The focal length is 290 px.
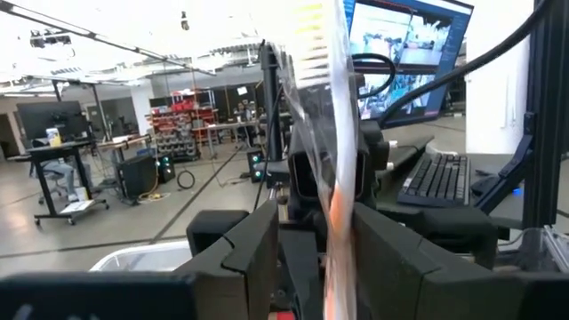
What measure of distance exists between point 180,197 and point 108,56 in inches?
115.34

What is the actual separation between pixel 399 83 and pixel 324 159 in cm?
94.2

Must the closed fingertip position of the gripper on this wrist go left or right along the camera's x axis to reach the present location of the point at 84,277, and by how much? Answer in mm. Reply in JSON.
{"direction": "left", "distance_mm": 35}

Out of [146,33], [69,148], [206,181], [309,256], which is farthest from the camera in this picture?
[146,33]

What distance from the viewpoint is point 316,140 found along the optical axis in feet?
0.317

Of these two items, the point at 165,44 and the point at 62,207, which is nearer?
the point at 62,207

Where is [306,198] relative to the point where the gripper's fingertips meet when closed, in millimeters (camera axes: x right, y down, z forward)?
(3, 5, 87)

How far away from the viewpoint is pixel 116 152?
13.293 ft

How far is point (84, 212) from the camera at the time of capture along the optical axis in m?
3.490

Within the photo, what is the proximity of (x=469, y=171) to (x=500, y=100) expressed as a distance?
342.4cm

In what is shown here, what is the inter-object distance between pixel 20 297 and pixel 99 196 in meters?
4.735

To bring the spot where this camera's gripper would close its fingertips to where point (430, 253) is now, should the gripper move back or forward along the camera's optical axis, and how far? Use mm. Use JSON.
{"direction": "back", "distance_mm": 44}

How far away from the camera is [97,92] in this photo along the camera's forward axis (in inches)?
187.68

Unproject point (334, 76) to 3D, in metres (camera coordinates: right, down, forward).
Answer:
(0.015, -0.027, 0.092)

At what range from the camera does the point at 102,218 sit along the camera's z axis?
11.178 ft

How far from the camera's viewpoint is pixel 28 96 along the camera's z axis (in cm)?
456.1

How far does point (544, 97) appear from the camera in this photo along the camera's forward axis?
1.417 ft

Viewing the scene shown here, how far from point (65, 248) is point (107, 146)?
5.194 feet

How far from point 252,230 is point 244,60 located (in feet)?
18.268

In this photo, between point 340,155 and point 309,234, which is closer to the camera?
point 340,155

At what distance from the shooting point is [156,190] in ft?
13.547

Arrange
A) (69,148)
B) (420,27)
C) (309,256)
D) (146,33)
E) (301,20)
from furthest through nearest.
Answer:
(146,33), (69,148), (420,27), (309,256), (301,20)

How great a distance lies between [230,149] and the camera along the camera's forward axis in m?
5.571

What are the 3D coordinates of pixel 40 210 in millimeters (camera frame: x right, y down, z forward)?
(-3376, 652, 3898)

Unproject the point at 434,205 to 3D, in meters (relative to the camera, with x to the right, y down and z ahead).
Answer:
(0.346, 0.101, 0.673)

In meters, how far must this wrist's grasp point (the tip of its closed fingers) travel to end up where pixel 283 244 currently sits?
0.069

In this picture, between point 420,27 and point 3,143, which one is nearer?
point 420,27
